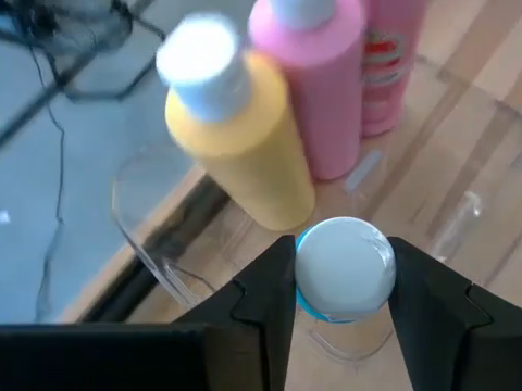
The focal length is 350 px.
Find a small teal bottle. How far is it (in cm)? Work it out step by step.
Pixel: (343, 269)
Opposite edges: (345, 217), (345, 323)
Apparent span = 323 - 217 = 106 px
Real span ≈ 2.6 cm
Depth = focal length × real span / apparent span = 350 × 2.6 / 106 = 8.6 cm
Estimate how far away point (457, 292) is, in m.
0.070
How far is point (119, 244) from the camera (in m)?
1.188
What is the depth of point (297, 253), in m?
0.089
